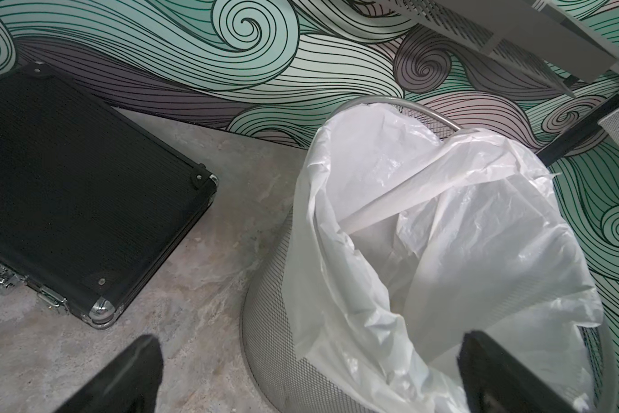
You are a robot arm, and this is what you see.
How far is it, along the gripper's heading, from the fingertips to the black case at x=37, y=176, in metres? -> 0.233 m.
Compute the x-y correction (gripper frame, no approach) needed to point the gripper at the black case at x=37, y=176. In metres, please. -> Left by 0.301 m, down by 0.069 m.
